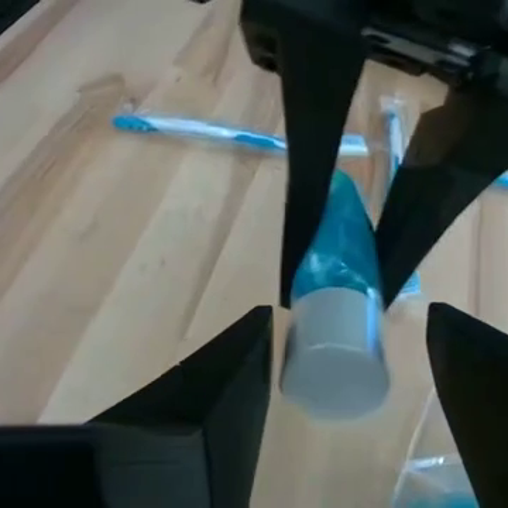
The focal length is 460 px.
The span of the cap at pixel [333, 346] from edge to edge is 2.0 cm.
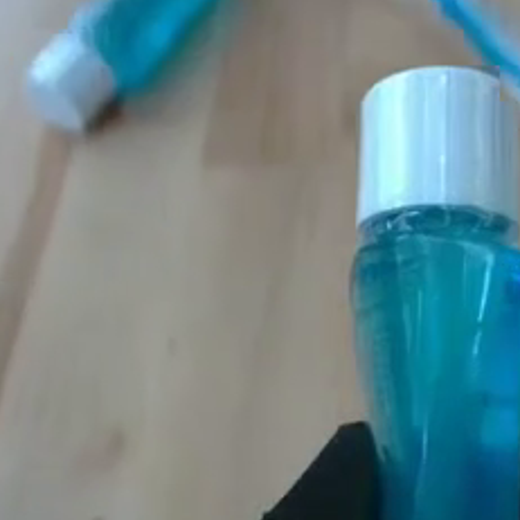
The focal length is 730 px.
The span of the white cap at pixel [437, 140] from edge to edge is 2.1 cm.
